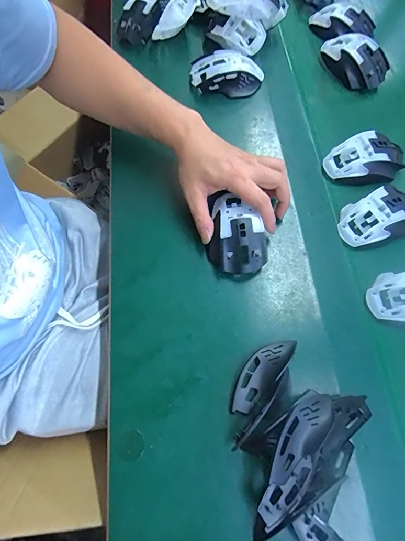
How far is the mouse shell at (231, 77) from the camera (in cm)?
50.1
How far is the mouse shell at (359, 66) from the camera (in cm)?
53.0
